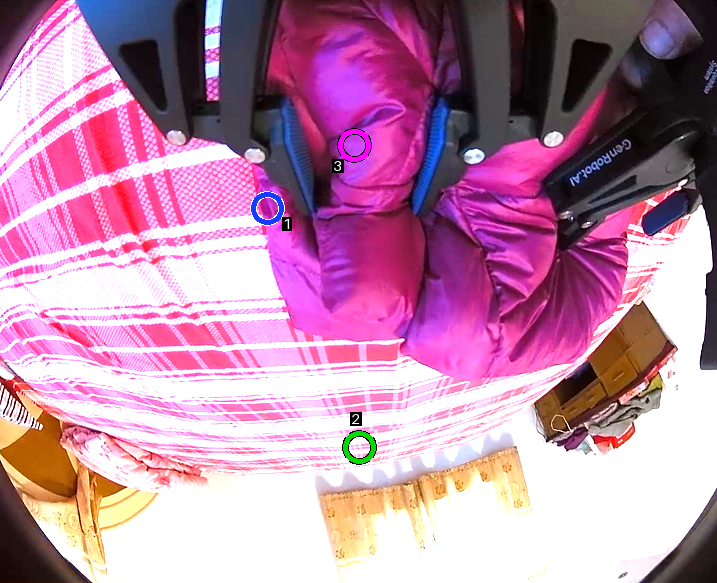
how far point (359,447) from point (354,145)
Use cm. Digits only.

70.3

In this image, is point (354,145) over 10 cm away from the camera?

Nope

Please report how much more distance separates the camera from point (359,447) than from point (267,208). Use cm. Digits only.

49.0

